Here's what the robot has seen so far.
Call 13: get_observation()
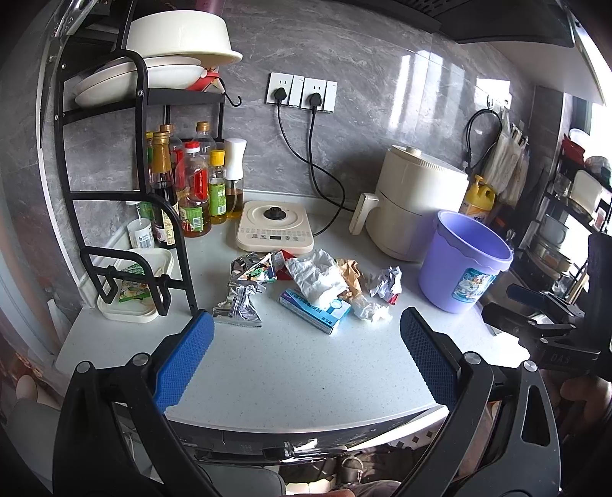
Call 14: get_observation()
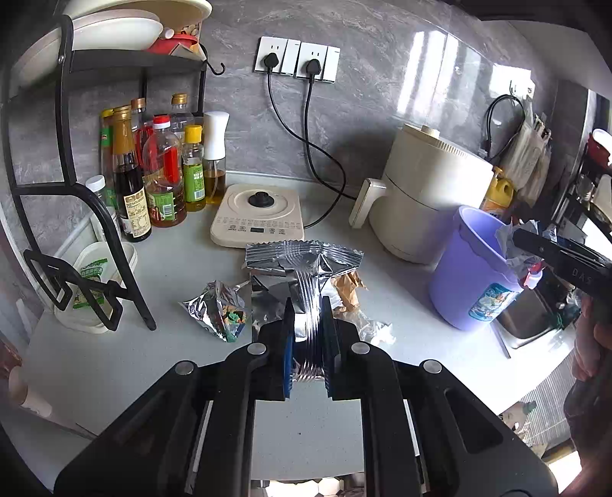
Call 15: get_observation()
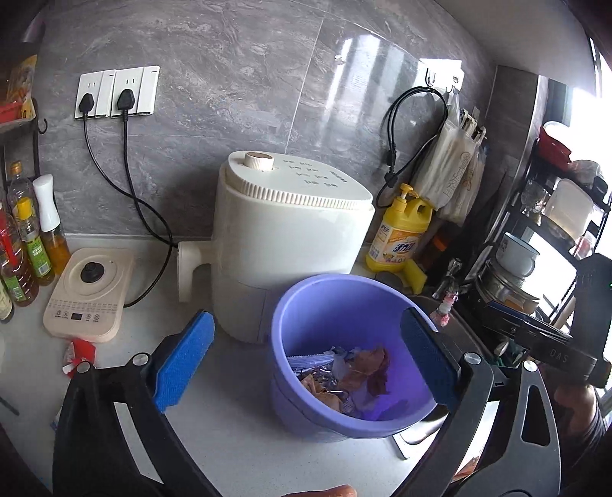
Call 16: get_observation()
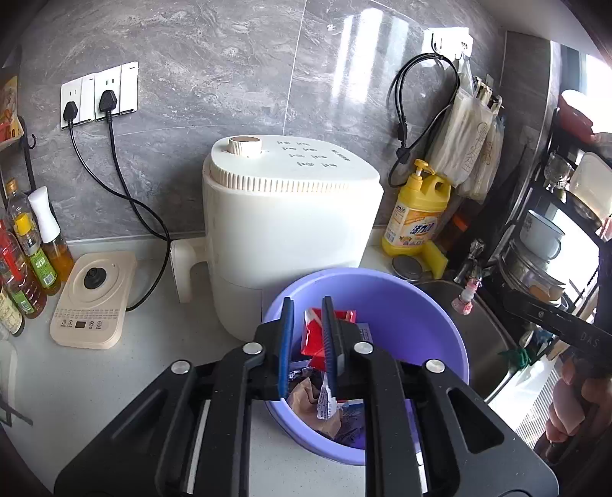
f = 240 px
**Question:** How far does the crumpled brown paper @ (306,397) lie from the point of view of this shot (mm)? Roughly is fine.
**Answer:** 190 millimeters

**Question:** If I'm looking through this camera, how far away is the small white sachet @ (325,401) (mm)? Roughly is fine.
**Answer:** 174 millimeters

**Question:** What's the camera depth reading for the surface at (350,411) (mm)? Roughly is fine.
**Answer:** 202 millimeters

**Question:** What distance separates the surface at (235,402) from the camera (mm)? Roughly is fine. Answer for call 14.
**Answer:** 50 millimeters

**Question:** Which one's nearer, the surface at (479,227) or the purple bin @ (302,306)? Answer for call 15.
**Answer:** The purple bin @ (302,306)

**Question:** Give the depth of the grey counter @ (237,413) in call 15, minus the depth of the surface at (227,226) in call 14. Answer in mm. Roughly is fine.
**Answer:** -163 millimeters

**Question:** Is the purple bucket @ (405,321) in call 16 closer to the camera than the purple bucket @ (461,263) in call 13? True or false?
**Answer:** True

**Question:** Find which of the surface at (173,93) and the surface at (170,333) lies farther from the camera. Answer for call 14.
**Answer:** The surface at (173,93)

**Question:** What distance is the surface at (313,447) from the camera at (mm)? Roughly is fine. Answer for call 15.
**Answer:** 226 millimeters

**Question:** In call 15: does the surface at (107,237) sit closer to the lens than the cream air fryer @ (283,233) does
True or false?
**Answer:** False

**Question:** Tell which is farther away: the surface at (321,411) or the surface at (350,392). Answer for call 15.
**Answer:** The surface at (350,392)

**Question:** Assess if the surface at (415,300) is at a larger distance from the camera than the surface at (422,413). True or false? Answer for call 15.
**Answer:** True

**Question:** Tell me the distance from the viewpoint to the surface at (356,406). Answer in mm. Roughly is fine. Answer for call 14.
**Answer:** 227 millimeters

